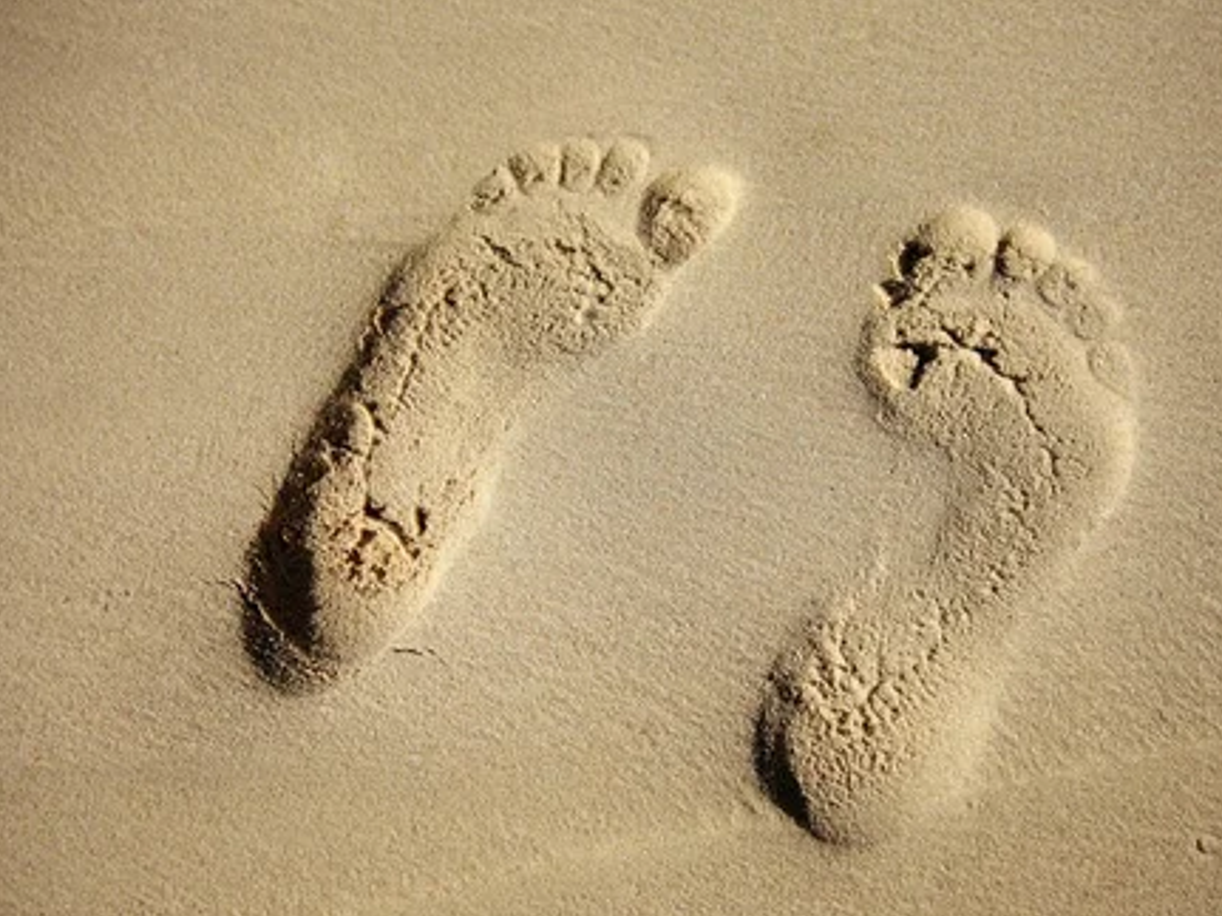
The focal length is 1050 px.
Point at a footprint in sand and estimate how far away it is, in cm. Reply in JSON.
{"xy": [996, 543], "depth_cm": 40.5}
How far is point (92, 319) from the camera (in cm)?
43.1
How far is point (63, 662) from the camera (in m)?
0.42
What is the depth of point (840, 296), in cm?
41.6
